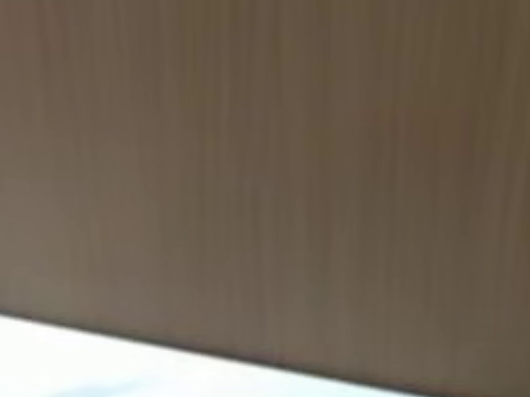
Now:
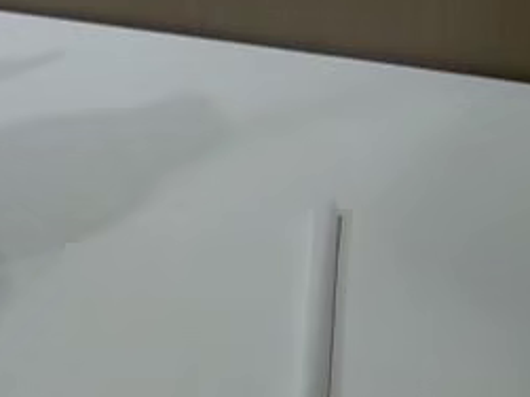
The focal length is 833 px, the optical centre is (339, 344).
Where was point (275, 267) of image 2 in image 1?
out of view
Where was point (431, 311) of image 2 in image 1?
out of view
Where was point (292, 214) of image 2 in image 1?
out of view
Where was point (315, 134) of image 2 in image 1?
out of view
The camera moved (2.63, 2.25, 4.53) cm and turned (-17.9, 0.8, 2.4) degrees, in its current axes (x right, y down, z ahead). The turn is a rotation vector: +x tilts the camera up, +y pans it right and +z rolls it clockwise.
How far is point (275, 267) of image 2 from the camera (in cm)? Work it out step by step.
Same point in image 1: out of view, so can't triangulate
Depth by eye ≈ 30.0 cm
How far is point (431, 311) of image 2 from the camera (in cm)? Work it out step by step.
Same point in image 1: out of view, so can't triangulate
Depth by eye ≈ 28.5 cm
